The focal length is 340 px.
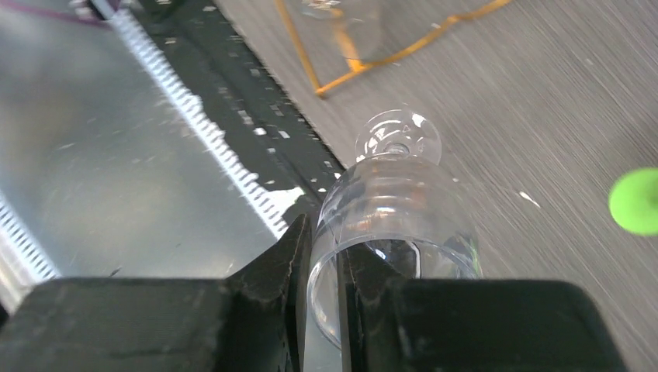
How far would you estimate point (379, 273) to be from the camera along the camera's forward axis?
0.279 feet

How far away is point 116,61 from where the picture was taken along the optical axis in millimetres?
471

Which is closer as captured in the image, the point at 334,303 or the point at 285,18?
the point at 334,303

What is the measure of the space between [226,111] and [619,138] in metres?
0.472

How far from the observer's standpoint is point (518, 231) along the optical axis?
40.3 centimetres

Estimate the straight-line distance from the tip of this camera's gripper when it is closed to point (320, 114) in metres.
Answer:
0.301

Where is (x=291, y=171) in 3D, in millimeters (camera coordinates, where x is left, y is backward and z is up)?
(52, -444, 20)

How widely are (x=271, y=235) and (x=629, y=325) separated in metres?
0.449

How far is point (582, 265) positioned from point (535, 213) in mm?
83

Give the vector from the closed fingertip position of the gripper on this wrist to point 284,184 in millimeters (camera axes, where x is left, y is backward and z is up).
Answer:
(59, -297, 21)

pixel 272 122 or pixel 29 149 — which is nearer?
pixel 272 122

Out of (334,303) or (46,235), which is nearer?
(334,303)

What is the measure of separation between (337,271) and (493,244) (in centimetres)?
36.4

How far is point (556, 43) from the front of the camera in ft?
1.220

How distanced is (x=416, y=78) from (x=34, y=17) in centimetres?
55.5

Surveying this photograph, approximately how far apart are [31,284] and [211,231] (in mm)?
346

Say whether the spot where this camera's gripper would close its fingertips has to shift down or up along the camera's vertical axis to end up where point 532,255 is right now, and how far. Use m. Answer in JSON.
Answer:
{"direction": "down", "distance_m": 0.066}

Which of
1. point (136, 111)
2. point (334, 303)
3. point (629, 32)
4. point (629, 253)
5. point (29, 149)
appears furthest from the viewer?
point (29, 149)

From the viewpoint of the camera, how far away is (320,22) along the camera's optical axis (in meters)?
0.416

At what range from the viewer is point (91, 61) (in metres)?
0.479

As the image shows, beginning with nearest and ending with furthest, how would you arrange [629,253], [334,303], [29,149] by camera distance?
[334,303] < [629,253] < [29,149]

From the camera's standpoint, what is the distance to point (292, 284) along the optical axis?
0.262 feet

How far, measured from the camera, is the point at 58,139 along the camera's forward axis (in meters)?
0.504

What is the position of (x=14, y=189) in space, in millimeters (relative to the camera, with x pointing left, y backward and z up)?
(505, -530, -4)

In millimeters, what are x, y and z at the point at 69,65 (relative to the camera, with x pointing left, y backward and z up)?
(382, -486, 178)

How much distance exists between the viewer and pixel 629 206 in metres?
0.375

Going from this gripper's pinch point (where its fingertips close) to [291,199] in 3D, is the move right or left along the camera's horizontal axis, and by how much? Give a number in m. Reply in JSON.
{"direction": "left", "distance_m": 0.049}
